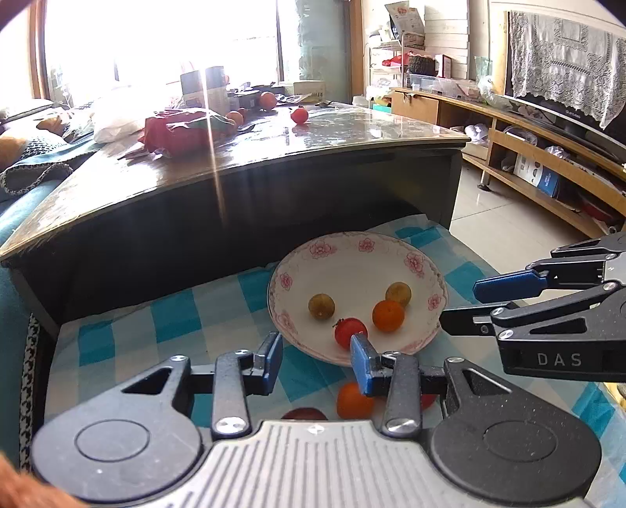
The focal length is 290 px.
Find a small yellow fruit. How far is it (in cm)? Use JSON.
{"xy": [398, 292], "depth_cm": 27.4}
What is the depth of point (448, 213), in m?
0.427
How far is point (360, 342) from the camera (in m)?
0.127
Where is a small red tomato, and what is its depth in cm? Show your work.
Pixel: (342, 330)
Edges: (336, 341), (361, 322)
Size in the image = √((361 - 336)² + (341 - 322)²) = 31 px
Actual size ≈ 2.7 cm
Depth = focal length × actual size / size in the image = 290 × 2.7 / 31 = 25.3 cm
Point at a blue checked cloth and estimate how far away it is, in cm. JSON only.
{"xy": [203, 321], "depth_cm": 28.9}
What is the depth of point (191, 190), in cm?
24.9
